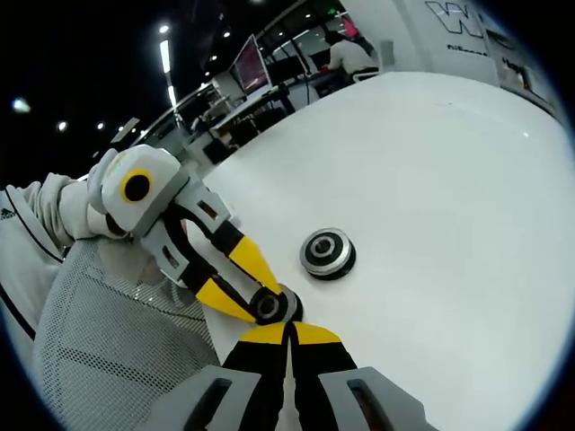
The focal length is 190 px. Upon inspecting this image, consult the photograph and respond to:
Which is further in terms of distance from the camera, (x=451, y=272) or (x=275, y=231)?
(x=275, y=231)

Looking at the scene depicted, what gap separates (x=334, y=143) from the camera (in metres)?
0.298

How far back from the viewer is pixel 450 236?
116 mm

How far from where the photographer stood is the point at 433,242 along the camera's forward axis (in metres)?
0.122

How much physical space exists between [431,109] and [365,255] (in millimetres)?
374

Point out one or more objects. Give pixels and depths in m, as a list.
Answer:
- wheel (267, 306): 0.134 m

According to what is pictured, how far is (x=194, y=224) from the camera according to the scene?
335 millimetres

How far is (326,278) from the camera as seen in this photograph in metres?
0.146

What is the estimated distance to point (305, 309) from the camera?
0.461 feet

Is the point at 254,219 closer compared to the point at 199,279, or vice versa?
the point at 199,279

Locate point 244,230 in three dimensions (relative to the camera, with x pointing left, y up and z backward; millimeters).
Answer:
(59, -2, -244)

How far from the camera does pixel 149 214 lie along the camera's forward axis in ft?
0.436

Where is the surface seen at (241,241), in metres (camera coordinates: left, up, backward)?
(0.036, -0.010, -0.137)

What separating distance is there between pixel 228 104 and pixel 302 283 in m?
4.382

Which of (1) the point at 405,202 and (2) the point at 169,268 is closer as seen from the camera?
(2) the point at 169,268

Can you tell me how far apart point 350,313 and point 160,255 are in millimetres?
162

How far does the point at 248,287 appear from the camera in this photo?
0.590ft

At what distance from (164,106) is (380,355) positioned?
5.560m
